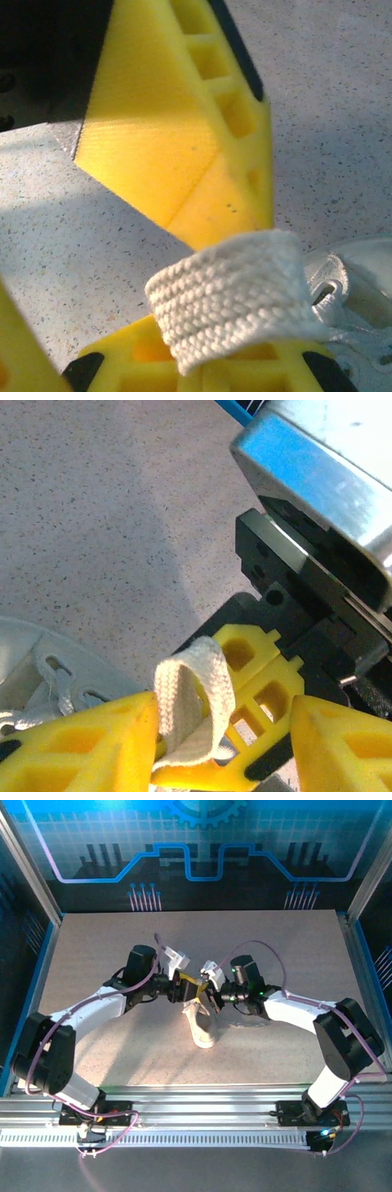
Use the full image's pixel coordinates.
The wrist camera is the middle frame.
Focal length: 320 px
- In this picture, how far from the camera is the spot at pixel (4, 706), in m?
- 0.172 m
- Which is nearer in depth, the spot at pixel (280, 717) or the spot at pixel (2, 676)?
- the spot at pixel (280, 717)
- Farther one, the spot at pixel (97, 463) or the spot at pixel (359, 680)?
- the spot at pixel (97, 463)
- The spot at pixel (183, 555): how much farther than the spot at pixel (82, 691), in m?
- 0.169 m
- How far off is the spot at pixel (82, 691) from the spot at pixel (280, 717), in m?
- 0.121 m
